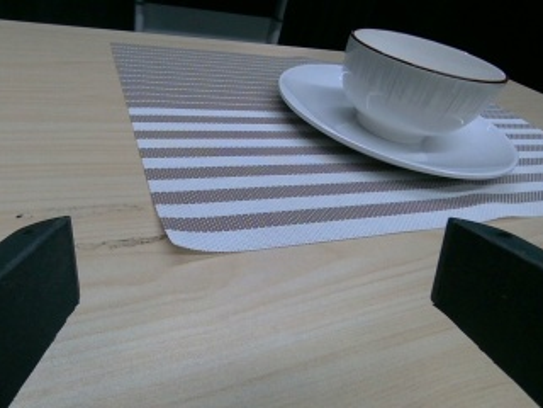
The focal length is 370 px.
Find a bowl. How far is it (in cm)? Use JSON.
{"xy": [421, 87], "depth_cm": 24.3}
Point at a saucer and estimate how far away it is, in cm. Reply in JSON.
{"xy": [472, 153], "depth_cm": 29.7}
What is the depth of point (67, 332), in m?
0.132
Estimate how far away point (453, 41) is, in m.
0.945
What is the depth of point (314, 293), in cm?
16.7
